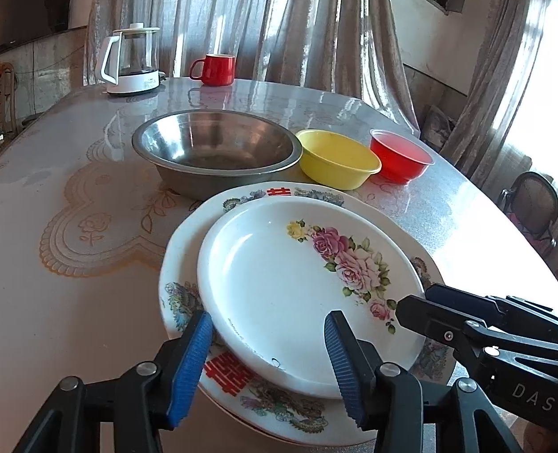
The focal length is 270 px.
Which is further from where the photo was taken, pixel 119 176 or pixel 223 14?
pixel 223 14

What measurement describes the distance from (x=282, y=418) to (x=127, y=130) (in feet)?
1.414

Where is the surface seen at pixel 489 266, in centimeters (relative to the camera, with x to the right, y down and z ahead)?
(29.2, 4.9, 29.3)

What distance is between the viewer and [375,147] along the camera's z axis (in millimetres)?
382

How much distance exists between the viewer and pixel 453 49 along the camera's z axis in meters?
1.889

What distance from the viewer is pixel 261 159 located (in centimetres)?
30.5

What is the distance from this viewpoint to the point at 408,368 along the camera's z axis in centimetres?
12.8

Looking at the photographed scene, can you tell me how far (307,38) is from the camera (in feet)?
4.848

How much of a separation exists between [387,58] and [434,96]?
1030 mm

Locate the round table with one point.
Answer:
[26,245]

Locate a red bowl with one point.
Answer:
(402, 154)

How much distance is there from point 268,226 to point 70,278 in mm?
159

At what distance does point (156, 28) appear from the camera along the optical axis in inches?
18.07

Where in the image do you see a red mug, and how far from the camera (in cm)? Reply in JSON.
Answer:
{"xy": [215, 70], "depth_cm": 61.5}

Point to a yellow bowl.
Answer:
(337, 156)

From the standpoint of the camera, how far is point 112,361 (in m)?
0.126

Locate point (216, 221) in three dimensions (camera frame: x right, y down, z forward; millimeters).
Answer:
(-43, -3, 182)

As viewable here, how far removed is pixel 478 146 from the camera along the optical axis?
1.838 m

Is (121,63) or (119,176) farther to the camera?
(121,63)

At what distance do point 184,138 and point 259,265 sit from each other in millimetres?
192

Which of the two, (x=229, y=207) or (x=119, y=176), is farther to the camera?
(x=119, y=176)

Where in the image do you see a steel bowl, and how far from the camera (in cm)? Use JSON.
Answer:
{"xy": [217, 152], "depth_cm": 30.8}
